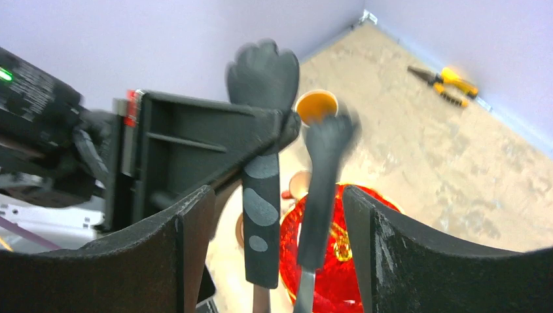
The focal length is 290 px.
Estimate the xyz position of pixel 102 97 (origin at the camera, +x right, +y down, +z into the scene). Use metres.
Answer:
(-0.385, -0.129, 0.633)

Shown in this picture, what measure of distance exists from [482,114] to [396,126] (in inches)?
7.04

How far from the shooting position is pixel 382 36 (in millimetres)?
768

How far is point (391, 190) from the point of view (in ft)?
1.897

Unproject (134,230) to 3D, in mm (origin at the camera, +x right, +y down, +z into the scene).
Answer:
(-44, 23, 88)

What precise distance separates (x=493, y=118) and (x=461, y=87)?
0.098 meters

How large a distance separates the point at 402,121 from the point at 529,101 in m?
0.231

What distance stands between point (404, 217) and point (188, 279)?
83 mm

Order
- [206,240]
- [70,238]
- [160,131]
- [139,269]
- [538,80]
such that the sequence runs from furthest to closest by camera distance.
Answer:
[538,80], [70,238], [160,131], [206,240], [139,269]

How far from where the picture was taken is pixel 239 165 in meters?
0.146

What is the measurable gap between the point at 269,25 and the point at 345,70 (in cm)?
22.4

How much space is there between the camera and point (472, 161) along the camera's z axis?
561mm

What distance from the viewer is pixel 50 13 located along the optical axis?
49.2 centimetres

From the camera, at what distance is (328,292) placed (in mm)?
318

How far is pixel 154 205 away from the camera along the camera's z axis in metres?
0.168

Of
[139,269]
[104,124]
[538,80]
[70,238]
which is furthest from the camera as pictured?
[538,80]

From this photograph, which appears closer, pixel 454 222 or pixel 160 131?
pixel 160 131

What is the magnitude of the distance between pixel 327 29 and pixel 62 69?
0.647m

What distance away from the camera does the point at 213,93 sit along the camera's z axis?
0.769 metres

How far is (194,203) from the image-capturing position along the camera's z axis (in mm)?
116

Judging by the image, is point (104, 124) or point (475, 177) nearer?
point (104, 124)

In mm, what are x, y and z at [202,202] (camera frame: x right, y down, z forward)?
(-33, 20, 127)

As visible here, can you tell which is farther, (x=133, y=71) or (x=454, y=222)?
(x=133, y=71)
